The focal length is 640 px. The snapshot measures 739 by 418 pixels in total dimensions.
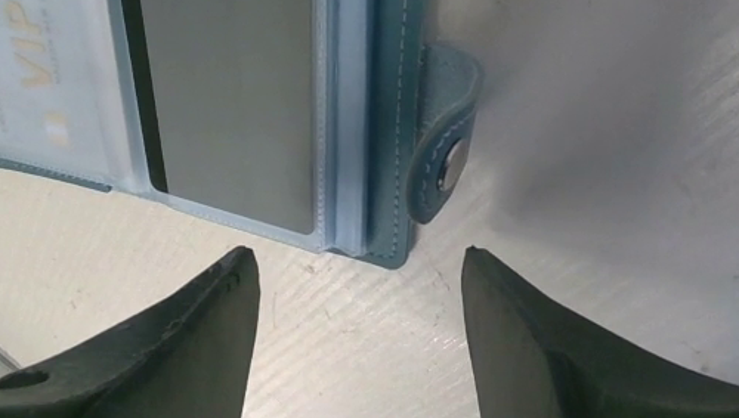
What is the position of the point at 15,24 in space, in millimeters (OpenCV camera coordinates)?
(-101, -53, 179)

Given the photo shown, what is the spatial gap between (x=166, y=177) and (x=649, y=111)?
128 mm

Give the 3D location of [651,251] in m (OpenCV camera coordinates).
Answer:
(0.065, 0.010, 0.148)

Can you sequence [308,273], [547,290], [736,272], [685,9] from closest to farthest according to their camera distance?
[685,9] → [736,272] → [547,290] → [308,273]

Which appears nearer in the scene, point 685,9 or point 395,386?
point 685,9

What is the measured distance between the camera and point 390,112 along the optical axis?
5.82 inches

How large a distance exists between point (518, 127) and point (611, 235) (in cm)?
3.4

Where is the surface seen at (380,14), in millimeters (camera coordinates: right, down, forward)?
(2, -42, 137)

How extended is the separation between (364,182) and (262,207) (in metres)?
0.03

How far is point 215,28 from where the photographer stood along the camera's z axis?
0.15m

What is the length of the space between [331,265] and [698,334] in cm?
9.7

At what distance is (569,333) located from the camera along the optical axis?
93 millimetres

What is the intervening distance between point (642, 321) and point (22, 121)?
190 mm

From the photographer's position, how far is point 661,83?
0.13m

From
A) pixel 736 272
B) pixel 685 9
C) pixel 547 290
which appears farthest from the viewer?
pixel 547 290

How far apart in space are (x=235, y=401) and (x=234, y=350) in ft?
0.04

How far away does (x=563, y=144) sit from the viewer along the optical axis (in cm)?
14.3

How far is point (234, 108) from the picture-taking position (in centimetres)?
16.0

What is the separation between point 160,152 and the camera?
17.9 cm

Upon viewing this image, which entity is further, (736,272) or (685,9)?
(736,272)

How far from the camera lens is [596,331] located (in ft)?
0.31

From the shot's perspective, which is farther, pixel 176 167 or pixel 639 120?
pixel 176 167

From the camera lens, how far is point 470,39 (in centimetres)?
13.9
